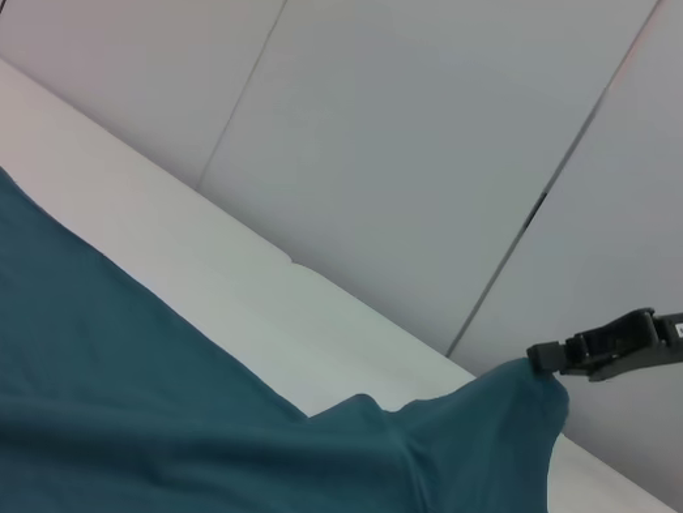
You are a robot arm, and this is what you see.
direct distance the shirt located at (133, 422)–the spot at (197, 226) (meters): 0.484
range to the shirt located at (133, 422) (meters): 0.359
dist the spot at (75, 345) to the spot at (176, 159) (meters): 0.604
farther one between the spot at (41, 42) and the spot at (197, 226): spot at (41, 42)
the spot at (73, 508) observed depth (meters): 0.316
